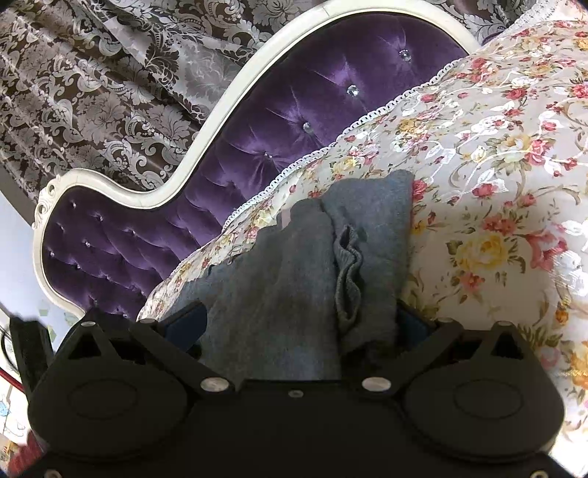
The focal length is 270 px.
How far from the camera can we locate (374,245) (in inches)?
5.63

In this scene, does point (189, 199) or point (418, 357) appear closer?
point (418, 357)

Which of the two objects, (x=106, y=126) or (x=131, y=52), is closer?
(x=131, y=52)

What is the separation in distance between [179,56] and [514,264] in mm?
530

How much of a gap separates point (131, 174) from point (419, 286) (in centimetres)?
67.3

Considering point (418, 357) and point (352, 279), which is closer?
point (418, 357)

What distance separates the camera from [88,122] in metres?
0.478

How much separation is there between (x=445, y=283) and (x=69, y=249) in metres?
0.904

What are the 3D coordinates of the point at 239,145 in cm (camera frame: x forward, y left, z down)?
(43.5, 9.7, -16.0)

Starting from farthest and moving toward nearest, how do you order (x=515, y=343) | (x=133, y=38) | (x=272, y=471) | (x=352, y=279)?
(x=133, y=38)
(x=352, y=279)
(x=515, y=343)
(x=272, y=471)

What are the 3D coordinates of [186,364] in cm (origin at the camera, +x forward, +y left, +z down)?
(6.3, 2.9, 3.3)

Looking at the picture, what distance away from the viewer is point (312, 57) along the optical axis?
1.091 feet

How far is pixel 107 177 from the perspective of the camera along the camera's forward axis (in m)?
0.598

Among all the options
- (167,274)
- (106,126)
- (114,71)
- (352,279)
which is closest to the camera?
(352,279)

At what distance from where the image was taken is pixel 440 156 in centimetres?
17.9

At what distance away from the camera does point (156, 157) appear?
0.565 metres

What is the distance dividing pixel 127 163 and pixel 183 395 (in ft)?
2.195

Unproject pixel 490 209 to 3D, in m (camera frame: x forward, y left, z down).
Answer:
(0.120, -0.104, -0.017)

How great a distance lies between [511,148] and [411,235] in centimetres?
9.2

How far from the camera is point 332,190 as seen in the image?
0.215 metres

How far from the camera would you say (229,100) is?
0.416 meters

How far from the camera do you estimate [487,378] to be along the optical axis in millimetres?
49

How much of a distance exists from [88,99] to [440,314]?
0.775 meters
